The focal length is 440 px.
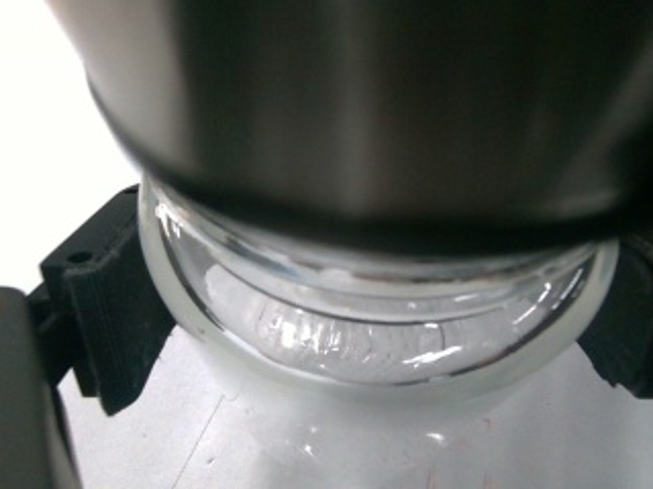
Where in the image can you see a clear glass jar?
(380, 329)

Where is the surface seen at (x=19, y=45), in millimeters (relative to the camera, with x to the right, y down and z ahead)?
(-210, -136, 303)

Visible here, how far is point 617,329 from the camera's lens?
0.081m

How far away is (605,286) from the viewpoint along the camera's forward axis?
0.077m

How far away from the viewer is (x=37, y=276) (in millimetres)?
219

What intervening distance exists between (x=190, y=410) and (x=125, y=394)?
0.390 ft

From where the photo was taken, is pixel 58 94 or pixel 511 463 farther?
pixel 58 94

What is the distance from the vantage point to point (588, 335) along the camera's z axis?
0.292 ft

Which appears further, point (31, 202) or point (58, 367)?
point (31, 202)

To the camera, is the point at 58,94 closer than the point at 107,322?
No

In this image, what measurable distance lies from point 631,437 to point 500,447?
5.8 centimetres

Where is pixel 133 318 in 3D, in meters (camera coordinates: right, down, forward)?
(-0.036, 0.014, 0.083)

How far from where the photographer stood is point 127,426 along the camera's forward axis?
186 millimetres

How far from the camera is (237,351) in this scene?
7.6 centimetres

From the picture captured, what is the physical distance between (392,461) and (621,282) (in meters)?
0.133

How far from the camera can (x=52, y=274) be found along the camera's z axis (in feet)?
0.242

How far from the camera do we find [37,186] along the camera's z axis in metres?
0.246

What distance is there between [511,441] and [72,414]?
0.186 metres
